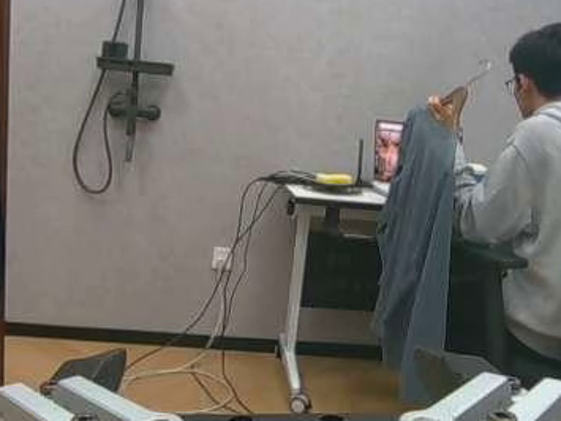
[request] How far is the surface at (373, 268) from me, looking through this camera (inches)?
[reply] 93.0
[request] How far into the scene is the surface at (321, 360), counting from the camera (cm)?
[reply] 256.3
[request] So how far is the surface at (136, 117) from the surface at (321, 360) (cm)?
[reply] 122.1
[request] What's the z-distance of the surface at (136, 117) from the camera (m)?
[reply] 2.366
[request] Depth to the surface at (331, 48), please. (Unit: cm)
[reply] 242.2
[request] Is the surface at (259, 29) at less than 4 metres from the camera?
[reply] Yes.
